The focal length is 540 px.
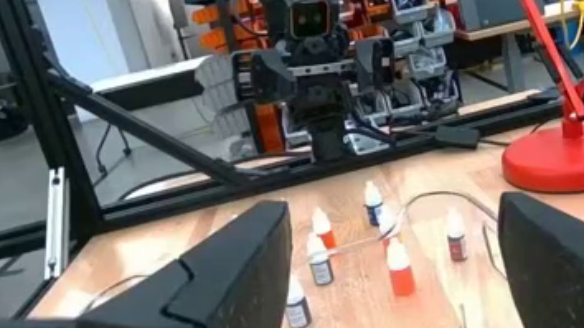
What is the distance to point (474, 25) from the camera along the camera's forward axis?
2174mm

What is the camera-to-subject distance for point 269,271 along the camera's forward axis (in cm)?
8.5

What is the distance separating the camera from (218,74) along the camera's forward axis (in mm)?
2809

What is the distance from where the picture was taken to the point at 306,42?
593 mm

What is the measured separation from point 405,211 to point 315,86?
17.5 cm

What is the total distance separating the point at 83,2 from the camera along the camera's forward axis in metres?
4.975

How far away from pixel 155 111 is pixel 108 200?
3994mm

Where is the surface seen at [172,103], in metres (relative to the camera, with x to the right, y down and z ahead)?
(-1.027, -0.540, 4.730)

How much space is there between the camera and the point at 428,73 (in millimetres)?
2185

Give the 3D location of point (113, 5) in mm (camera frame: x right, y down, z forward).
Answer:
(-1640, -1469, 4982)

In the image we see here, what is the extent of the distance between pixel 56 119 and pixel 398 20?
1.709m

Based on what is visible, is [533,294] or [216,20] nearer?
[533,294]

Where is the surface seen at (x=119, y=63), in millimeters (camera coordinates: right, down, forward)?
(-1605, -955, 5115)

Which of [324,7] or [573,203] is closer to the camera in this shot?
[573,203]

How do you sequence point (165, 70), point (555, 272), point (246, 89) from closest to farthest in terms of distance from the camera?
point (555, 272) → point (246, 89) → point (165, 70)

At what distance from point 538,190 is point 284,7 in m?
0.354

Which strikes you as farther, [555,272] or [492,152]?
[492,152]

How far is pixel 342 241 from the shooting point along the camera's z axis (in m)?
0.564

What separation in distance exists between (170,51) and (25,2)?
14.822ft

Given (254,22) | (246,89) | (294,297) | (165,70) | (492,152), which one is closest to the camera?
(294,297)

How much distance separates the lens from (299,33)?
1.951ft

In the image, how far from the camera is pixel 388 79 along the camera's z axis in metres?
0.605

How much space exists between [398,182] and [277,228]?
601 millimetres
